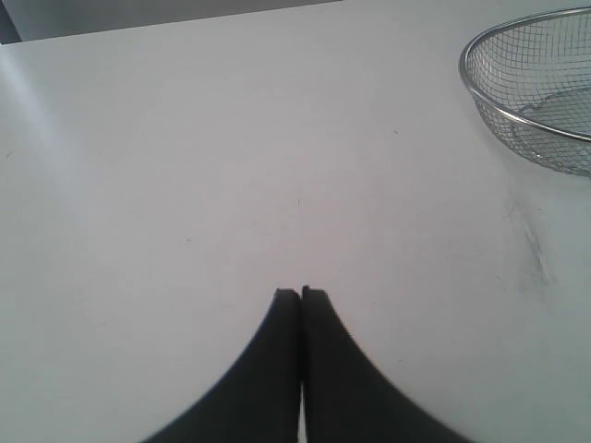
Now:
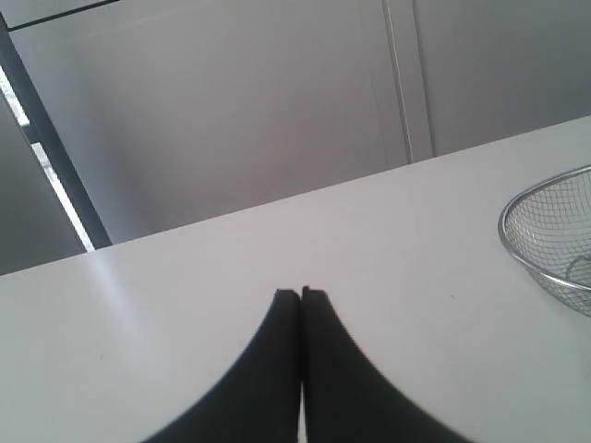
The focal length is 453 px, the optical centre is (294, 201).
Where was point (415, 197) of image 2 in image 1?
[374, 31]
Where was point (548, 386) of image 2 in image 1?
[473, 217]
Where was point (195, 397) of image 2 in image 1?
[114, 203]
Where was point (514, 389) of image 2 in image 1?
[441, 218]
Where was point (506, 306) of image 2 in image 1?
[448, 145]
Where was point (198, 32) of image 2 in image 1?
out of view
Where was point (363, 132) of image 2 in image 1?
out of view
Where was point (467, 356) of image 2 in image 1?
[401, 186]
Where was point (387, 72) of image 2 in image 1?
out of view
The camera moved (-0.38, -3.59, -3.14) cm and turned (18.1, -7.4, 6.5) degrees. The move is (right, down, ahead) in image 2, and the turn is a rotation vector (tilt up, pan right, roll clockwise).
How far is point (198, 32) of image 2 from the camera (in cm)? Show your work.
Same point in image 1: out of view, so can't triangulate
Depth by eye ≈ 84.7 cm
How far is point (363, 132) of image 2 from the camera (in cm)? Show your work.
Same point in image 1: out of view, so can't triangulate
Depth by eye ≈ 93.5 cm
